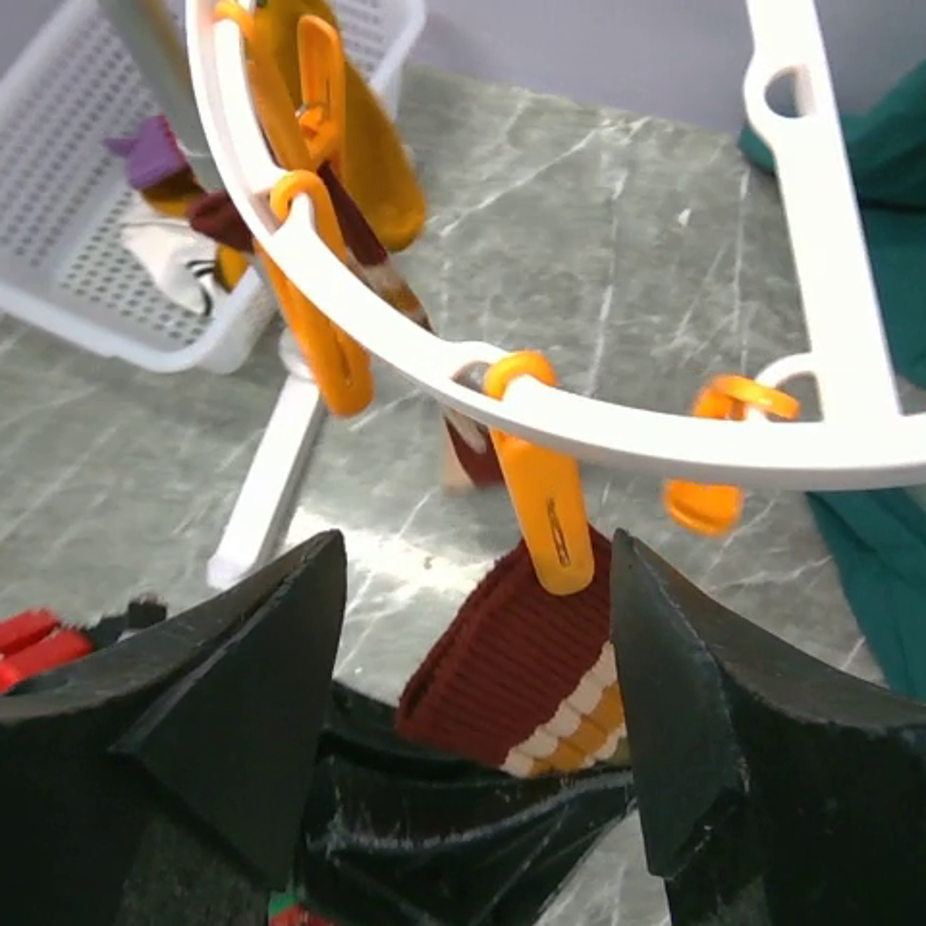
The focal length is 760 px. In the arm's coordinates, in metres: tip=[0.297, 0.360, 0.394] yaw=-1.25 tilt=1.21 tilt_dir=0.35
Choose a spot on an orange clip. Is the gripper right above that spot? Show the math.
Orange clip: at (544, 512)
Spot straight below the gripper: (496, 591)
Offset right in the image ≈ 0.014 m
Offset up in the image ≈ 0.014 m
Image right, in the arm's axes = (cos(yaw), sin(yaw)) = (cos(-1.25), sin(-1.25)) = (0.315, -0.949)
Image up, in the arm's axes = (-sin(yaw), cos(yaw)) = (0.949, 0.315)
Move = offset right * image right + offset up * image up = 0.014 * (0.315, -0.949) + 0.014 * (0.949, 0.315) = (0.018, -0.009) m
Target = tip + move = (0.297, 0.360) + (0.018, -0.009) = (0.315, 0.351) m
Distance to move = sqrt(0.018^2 + (-0.009)^2) = 0.02012 m
Lined up (within 0.02 m)? 0.02012 >= 0.02, so no
